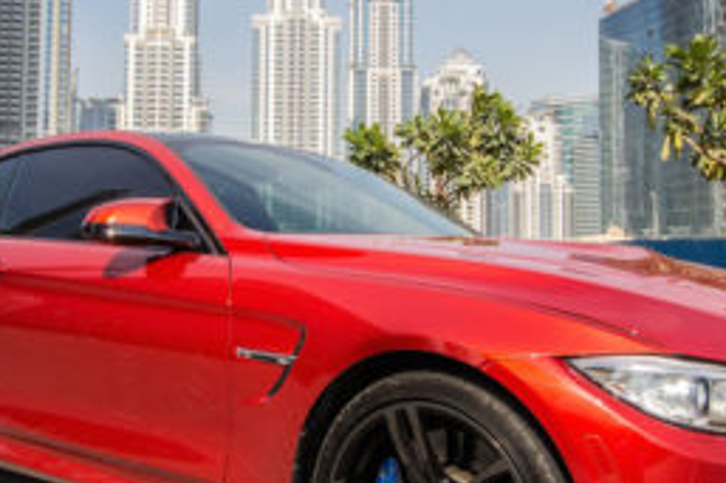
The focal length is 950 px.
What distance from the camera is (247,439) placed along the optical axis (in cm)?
252

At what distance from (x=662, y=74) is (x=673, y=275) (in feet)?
66.2

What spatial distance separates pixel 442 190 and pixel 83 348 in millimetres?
32897

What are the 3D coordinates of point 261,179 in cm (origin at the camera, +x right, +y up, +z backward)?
(-35, 21, -316)

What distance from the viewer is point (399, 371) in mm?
2303

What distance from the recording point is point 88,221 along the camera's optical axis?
2774 millimetres

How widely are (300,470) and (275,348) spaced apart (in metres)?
0.31

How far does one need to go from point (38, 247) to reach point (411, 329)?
1.60 meters

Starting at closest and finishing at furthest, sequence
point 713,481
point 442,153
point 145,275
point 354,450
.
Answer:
point 713,481
point 354,450
point 145,275
point 442,153

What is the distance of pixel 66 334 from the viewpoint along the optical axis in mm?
2977

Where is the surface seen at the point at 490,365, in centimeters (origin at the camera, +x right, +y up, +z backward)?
(28, -27, -210)

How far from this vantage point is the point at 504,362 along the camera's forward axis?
2.09 meters

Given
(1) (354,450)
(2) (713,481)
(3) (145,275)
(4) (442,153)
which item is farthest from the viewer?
(4) (442,153)

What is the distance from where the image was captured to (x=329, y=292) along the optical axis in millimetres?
2421

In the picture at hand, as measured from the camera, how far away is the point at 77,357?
2941 mm

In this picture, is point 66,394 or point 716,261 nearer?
point 66,394

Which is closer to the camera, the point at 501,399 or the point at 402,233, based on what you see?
the point at 501,399

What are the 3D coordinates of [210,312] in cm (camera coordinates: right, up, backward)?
(-43, -20, -262)

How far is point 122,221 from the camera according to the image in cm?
270

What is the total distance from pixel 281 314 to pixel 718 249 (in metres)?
41.3

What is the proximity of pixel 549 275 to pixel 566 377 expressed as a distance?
1.21 ft

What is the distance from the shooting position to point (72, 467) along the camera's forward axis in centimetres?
298

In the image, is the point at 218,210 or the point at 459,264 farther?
the point at 218,210
